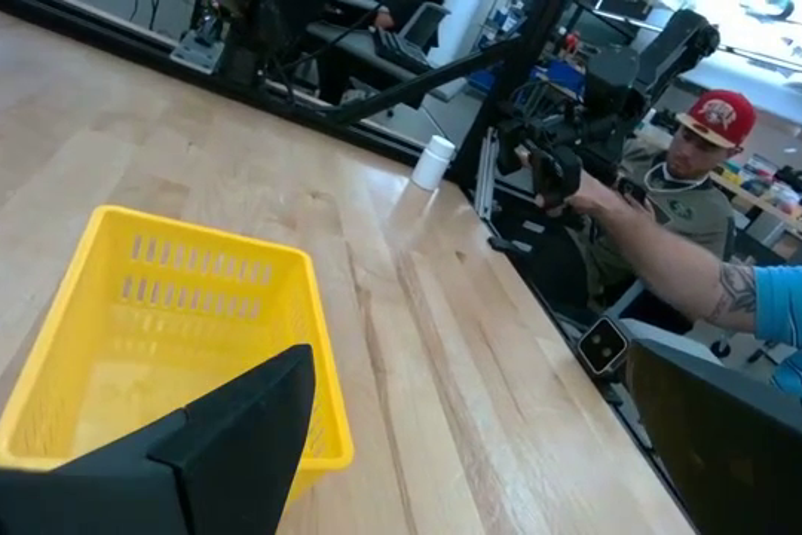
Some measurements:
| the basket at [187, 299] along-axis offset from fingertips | 162 mm |
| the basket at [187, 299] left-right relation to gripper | left |
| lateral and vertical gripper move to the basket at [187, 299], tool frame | 149 mm to the left; 55 mm down |
